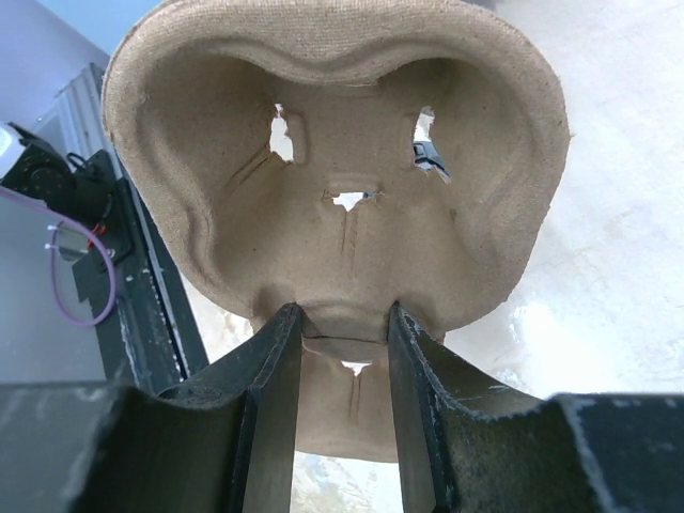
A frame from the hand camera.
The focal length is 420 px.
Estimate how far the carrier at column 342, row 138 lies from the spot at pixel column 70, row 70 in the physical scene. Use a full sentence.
distance from the spot at pixel column 70, row 70 to the carrier at column 342, row 138 is roughly 81.9 cm

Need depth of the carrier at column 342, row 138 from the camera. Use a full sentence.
In this image, the depth of the carrier at column 342, row 138 is roughly 13.6 cm.

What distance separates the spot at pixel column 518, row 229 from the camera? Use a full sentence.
The distance between the lens and the spot at pixel column 518, row 229 is 10.7 cm.

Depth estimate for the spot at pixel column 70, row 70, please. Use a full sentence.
The scene depth at the spot at pixel column 70, row 70 is 72.4 cm.

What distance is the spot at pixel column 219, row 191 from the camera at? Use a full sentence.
In camera coordinates, the spot at pixel column 219, row 191 has a depth of 12.1 cm.

